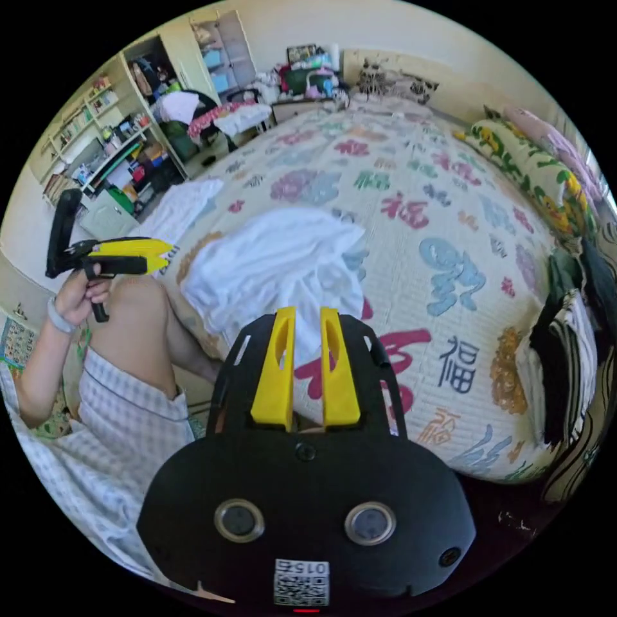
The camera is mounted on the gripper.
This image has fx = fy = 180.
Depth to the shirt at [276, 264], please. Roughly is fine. 34 centimeters
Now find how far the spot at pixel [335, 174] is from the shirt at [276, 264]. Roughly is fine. 34 centimeters
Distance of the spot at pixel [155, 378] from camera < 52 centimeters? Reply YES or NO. YES
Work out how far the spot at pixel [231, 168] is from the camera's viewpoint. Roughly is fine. 54 centimeters
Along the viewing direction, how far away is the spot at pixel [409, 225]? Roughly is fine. 33 centimeters
